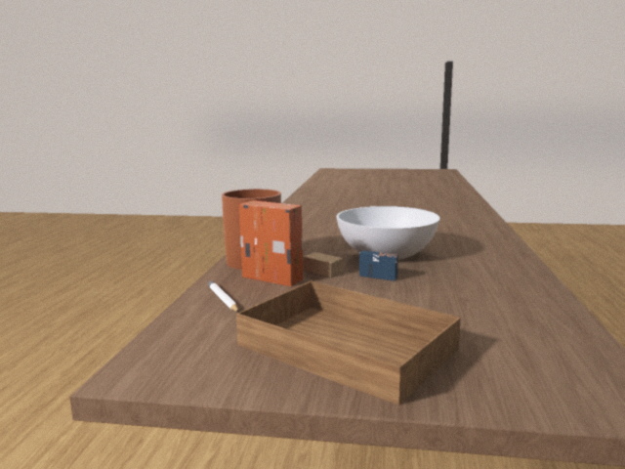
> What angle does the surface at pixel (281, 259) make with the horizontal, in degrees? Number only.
90
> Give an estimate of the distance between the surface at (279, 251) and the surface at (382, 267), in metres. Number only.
0.168
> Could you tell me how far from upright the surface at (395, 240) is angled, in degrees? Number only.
22
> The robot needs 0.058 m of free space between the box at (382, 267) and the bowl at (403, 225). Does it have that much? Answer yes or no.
no
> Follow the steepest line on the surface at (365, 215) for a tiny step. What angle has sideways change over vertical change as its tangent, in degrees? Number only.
15
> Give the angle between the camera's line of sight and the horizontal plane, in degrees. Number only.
14
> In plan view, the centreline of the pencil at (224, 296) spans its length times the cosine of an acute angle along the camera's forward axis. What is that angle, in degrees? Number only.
27
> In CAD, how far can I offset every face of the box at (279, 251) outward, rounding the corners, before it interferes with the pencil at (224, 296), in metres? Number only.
0.059
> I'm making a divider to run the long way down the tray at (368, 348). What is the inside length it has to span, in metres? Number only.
0.212
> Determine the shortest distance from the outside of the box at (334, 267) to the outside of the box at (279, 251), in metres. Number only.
0.036
